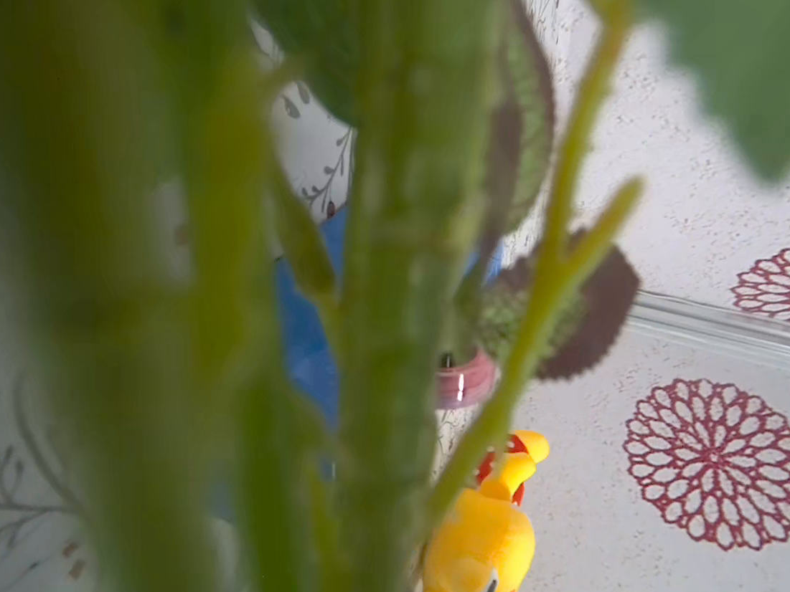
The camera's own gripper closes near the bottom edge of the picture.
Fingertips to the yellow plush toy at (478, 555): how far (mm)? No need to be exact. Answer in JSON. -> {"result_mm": 325}
